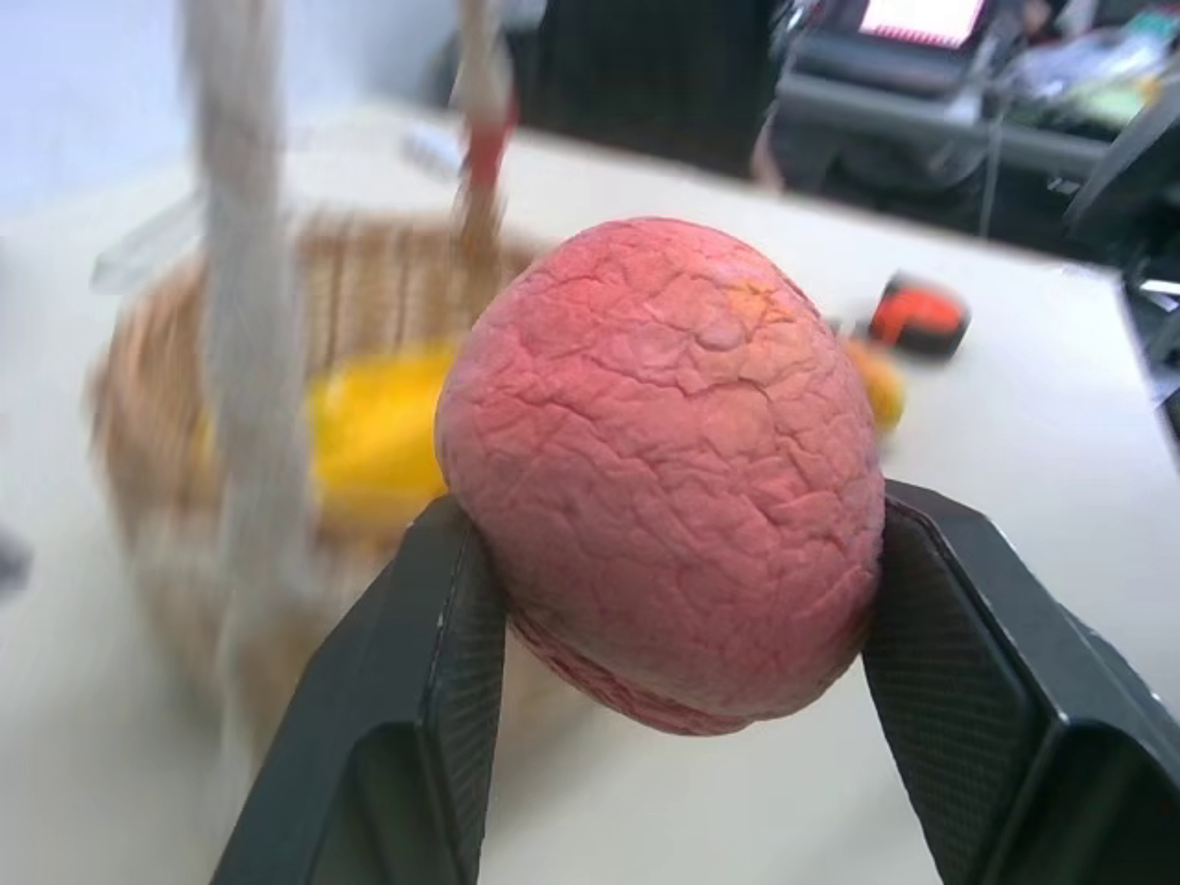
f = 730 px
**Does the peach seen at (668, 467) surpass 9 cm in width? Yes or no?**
No

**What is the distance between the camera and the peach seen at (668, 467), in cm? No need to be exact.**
~7 cm

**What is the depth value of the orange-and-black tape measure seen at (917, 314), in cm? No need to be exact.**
~51 cm

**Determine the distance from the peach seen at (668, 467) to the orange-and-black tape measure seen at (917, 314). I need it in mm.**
~496 mm

